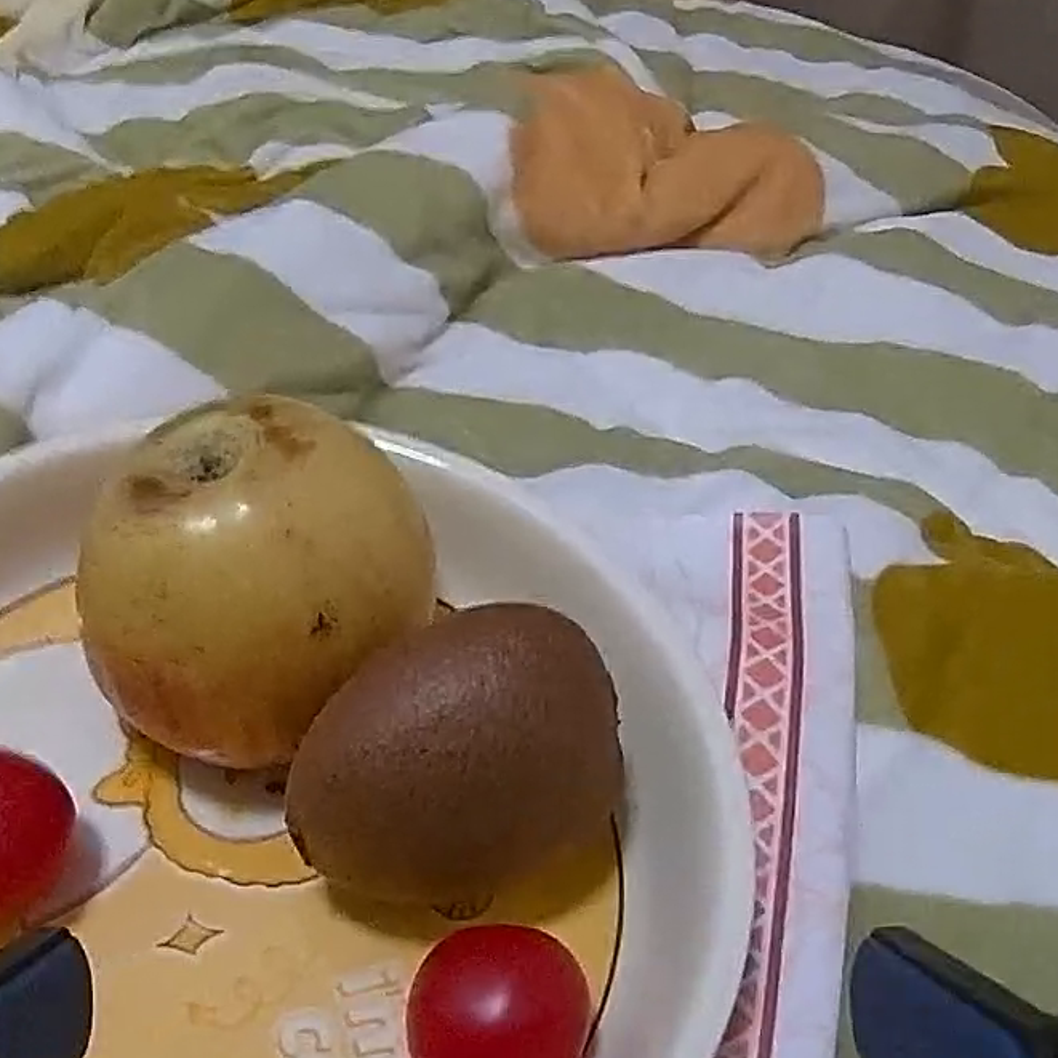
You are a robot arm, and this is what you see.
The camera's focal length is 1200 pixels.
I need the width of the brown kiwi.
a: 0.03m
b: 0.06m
b: 0.06m
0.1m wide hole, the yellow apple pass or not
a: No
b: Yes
b: Yes
